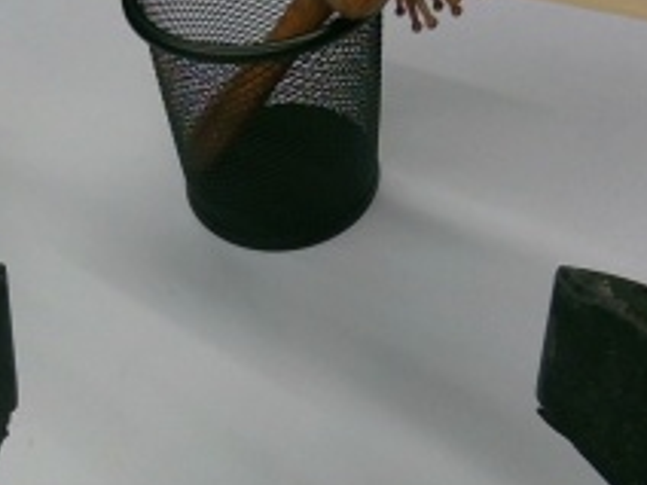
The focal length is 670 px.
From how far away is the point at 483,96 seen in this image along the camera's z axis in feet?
1.044

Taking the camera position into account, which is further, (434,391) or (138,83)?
(138,83)

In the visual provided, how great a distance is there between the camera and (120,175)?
300mm

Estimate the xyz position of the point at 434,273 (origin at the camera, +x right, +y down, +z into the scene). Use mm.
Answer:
(41, 12, 259)

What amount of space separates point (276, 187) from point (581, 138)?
0.454 ft

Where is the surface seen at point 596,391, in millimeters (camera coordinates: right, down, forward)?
(34, 19, 90)

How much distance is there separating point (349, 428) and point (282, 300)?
0.185 ft

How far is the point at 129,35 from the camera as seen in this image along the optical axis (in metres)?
0.370

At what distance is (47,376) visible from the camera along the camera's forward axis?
23.6 cm

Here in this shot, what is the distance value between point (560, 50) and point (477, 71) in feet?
0.130

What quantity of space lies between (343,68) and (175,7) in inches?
2.87

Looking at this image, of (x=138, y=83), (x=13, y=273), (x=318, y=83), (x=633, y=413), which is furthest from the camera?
(x=138, y=83)

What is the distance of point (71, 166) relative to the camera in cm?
30.6

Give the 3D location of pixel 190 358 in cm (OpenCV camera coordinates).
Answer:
(-4.9, 4.3, 24.0)

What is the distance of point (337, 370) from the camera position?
9.27 inches

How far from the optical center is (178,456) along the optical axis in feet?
0.712

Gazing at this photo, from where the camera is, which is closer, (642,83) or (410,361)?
(410,361)

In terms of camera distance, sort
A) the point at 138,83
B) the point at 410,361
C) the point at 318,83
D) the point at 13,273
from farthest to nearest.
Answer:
the point at 138,83, the point at 13,273, the point at 410,361, the point at 318,83

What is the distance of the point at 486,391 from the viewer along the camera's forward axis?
230 mm

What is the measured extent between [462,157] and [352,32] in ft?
0.366

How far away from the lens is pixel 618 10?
1.262ft

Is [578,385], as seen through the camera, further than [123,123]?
No

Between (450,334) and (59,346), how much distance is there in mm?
146
